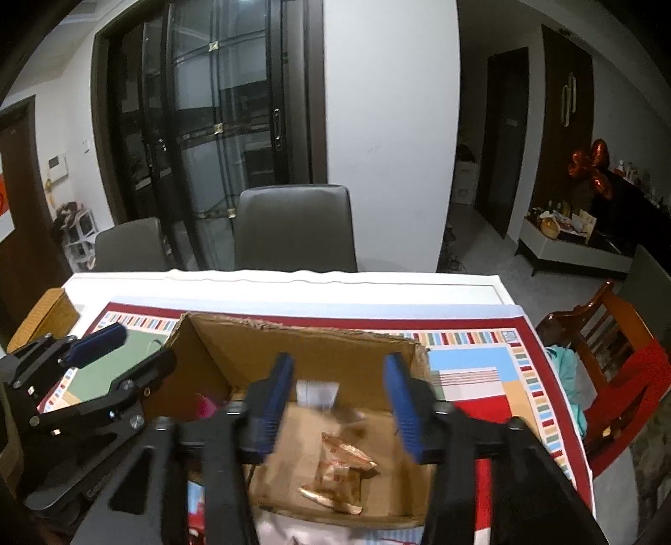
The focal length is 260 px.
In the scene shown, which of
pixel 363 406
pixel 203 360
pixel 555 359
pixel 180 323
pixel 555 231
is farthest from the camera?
pixel 555 231

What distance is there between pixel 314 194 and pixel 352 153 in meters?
0.466

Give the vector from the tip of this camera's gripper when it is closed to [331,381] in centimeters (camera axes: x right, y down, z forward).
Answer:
(-1.0, 6.1, 13.1)

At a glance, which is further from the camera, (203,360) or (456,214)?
(456,214)

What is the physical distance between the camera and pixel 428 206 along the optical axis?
117.7 centimetres

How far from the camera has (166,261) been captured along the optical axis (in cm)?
66.0

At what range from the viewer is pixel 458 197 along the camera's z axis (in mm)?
3011

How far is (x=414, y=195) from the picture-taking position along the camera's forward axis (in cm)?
115.2

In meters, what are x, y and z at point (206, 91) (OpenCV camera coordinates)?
(-0.702, -1.044, 0.930)

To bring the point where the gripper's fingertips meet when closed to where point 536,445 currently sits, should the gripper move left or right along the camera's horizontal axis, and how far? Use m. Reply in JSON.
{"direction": "right", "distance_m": 0.058}

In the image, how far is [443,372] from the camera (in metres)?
0.349

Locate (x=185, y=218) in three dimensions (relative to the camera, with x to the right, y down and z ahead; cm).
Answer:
(-96.1, -44.0, 137.6)

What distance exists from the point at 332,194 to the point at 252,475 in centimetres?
71.4

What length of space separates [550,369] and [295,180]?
51.98 inches

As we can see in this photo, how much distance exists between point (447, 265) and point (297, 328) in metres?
1.838

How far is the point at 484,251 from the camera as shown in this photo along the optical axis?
6.845 feet

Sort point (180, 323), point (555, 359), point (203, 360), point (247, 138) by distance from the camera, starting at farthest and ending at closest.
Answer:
point (247, 138) → point (555, 359) → point (203, 360) → point (180, 323)

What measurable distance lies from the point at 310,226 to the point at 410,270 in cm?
81.3

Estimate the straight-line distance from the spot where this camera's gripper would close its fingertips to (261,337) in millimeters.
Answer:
126

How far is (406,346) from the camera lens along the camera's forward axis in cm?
21.0

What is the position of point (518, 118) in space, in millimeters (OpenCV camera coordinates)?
(1764, -1672, 1664)

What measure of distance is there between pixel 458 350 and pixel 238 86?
143.0 centimetres

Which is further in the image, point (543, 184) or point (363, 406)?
point (543, 184)

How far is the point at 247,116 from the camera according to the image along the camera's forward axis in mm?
1041

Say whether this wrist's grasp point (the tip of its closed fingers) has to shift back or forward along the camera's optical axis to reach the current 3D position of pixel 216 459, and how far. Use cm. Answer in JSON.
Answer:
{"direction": "back", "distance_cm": 8.0}

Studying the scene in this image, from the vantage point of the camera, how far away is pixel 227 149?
1.153 metres

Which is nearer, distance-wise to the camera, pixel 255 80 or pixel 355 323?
pixel 355 323
